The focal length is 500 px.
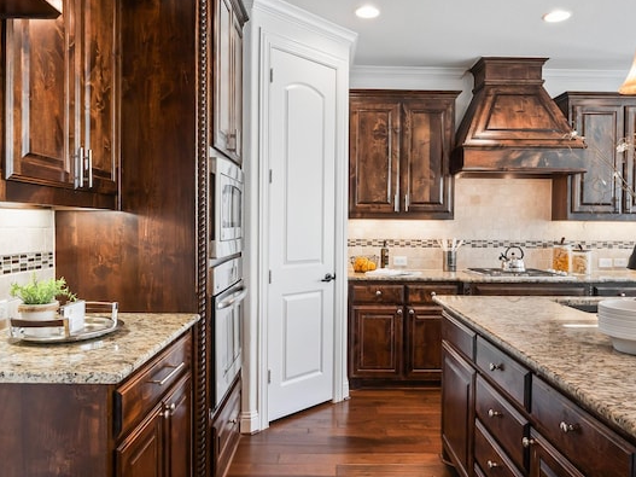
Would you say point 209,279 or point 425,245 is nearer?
point 209,279

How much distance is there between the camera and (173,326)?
1.99 m

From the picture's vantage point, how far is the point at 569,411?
4.45ft

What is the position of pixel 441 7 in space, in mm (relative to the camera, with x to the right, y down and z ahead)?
(811, -1517, 3282)

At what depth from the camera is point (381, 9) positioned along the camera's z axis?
10.9ft

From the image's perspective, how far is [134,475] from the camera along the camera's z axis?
5.05ft

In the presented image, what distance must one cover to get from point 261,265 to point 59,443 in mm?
1850

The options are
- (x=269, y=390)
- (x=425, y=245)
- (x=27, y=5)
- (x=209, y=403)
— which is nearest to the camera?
(x=27, y=5)

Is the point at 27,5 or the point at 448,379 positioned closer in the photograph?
the point at 27,5

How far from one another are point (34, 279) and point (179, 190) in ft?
2.21

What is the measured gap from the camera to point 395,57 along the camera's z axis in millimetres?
4252

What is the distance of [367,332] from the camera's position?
4.02 metres

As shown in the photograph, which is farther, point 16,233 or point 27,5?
point 16,233

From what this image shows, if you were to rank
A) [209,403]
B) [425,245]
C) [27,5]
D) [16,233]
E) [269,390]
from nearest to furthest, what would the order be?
[27,5], [16,233], [209,403], [269,390], [425,245]

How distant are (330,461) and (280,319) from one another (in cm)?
92

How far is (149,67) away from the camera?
2.17 metres

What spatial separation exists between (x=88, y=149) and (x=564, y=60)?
4050 millimetres

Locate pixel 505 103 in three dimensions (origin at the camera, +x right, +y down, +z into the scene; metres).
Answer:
(1.57, -1.13, 4.18)

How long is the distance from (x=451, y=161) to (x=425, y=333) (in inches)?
58.5

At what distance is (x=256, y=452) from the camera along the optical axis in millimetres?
2916

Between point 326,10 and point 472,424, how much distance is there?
266 cm

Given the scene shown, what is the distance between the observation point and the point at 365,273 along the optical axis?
165 inches

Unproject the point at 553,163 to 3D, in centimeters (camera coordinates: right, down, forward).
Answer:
(193, -61, 408)
